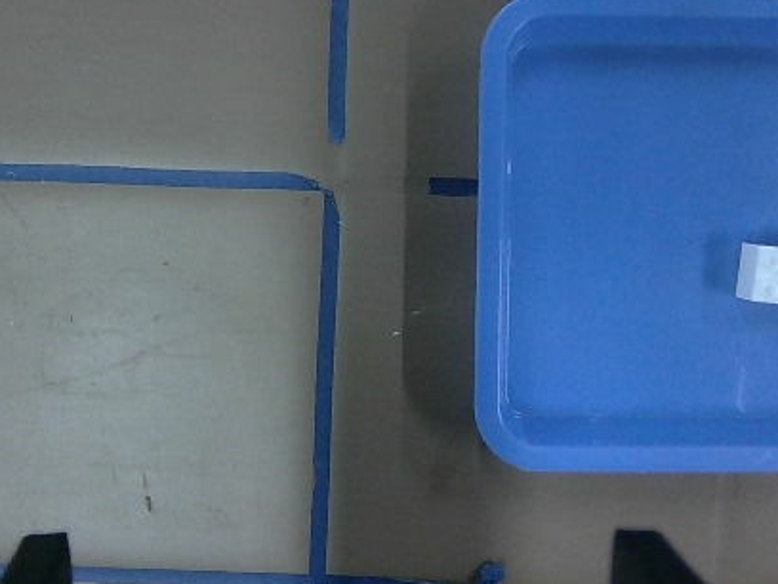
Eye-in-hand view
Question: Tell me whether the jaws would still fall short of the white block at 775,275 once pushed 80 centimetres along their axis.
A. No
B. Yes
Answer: A

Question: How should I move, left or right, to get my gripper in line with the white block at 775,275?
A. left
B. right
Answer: B

